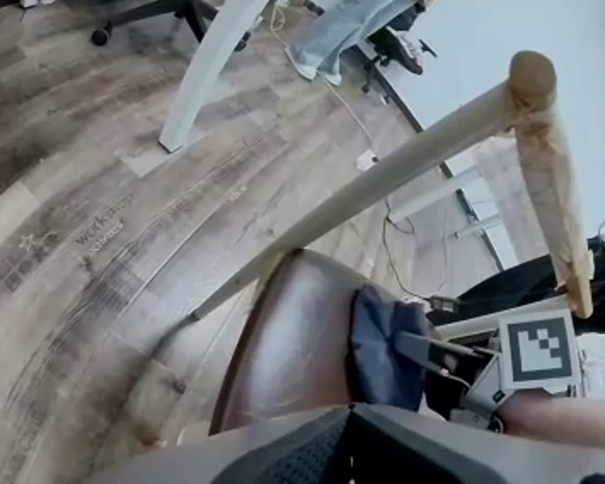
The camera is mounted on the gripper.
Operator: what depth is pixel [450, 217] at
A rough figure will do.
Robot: 228 cm.
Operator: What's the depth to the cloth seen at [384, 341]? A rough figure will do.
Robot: 27 cm.
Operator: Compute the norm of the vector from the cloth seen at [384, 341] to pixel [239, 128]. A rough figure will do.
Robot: 91 cm.
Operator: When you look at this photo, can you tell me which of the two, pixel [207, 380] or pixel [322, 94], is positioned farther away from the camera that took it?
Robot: Pixel [322, 94].
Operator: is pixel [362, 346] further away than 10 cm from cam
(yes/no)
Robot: Yes.
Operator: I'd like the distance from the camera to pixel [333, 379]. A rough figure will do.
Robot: 23 cm.
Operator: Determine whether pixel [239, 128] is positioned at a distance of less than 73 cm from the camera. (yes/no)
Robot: No.
